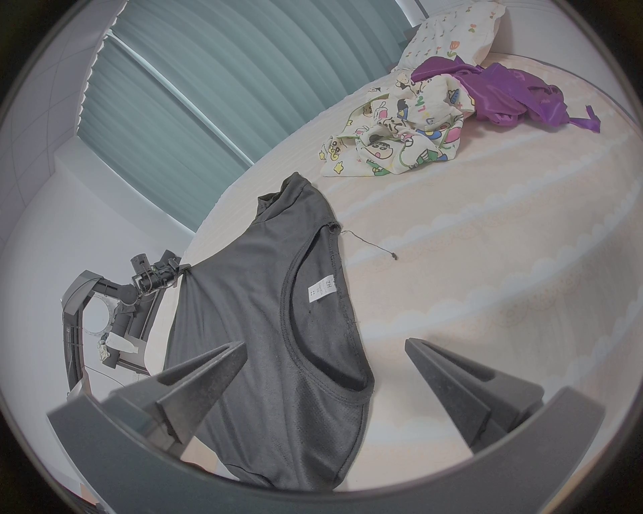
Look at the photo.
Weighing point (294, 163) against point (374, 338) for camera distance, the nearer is point (374, 338).
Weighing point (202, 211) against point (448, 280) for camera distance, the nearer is point (448, 280).
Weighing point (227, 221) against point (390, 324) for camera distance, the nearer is point (390, 324).
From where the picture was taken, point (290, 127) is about 49.4 inches away.
